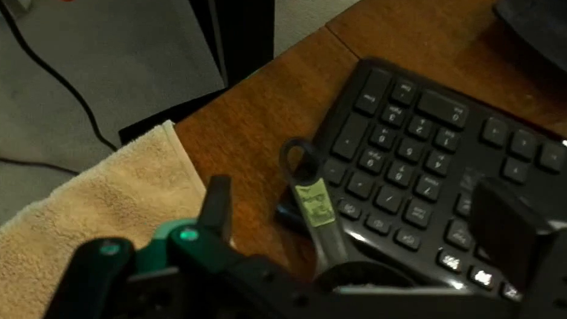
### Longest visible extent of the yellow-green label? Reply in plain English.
Roughly 0.024 m at its longest.

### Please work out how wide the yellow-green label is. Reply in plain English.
Maybe 0.017 m.

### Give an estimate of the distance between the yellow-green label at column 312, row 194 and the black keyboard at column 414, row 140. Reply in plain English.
That's roughly 0.083 m.

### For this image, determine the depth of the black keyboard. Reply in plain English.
Approximately 0.289 m.

